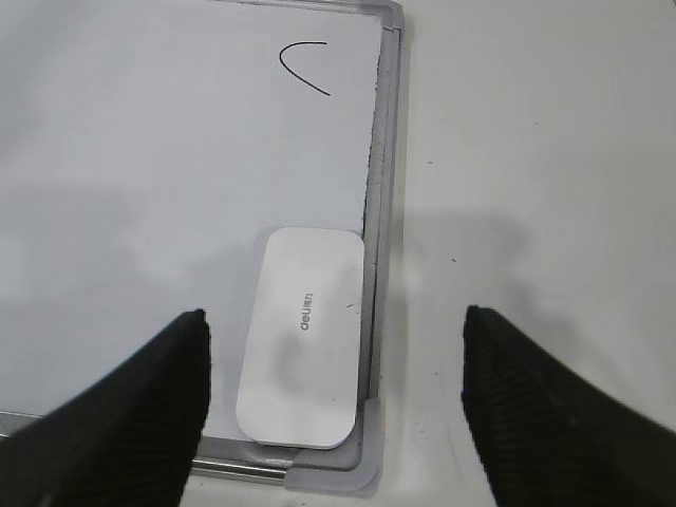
For this image, determine the depth of the eraser located at x=301, y=335.
Options: 12.7 cm | 27.8 cm
27.8 cm
Need to know the nearer one: point x=222, y=224 or point x=487, y=371.
Options: point x=222, y=224 | point x=487, y=371
point x=487, y=371
What's the depth to point x=385, y=435?
Options: 155.4 cm | 51.0 cm | 89.0 cm | 29.2 cm
29.2 cm
What's the distance to point x=160, y=353 from the camera position?
Options: 9.6 cm | 15.0 cm
9.6 cm
